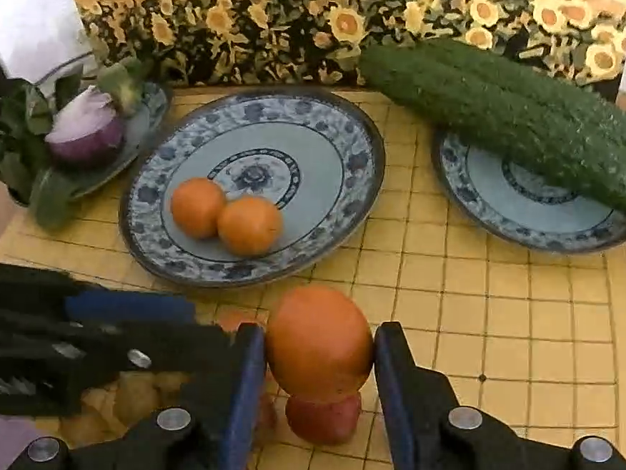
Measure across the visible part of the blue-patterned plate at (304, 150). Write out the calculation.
Physical size: about 17.4 cm
Edges: (125, 241), (380, 134)
Apparent size = sqrt((380 - 125)^2 + (241 - 134)^2) = 277 px
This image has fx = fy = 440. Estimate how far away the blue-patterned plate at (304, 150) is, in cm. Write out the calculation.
Depth = focal length * physical size / apparent size = 440 * 17.4 / 277 = 27.6 cm
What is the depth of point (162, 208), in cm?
28.0
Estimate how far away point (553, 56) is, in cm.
27.7
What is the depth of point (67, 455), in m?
0.065
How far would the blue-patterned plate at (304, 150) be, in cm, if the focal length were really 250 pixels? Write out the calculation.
Depth = focal length * physical size / apparent size = 250 * 17.4 / 277 = 15.7 cm
